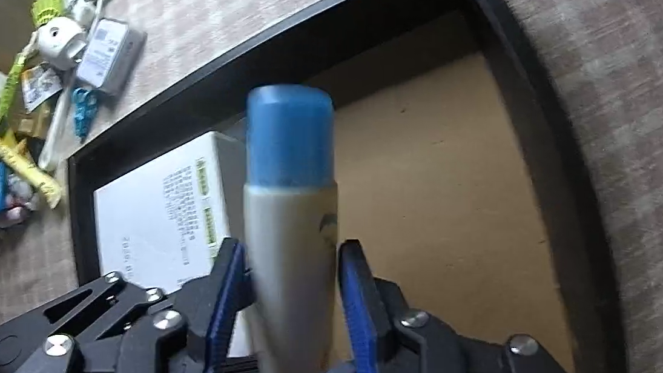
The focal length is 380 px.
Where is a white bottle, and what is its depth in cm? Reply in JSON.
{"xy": [290, 187], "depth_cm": 10.9}
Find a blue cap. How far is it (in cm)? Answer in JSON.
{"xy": [290, 118], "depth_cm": 10.9}
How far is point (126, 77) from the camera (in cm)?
33.4
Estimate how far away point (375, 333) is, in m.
0.07
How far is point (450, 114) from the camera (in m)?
0.19
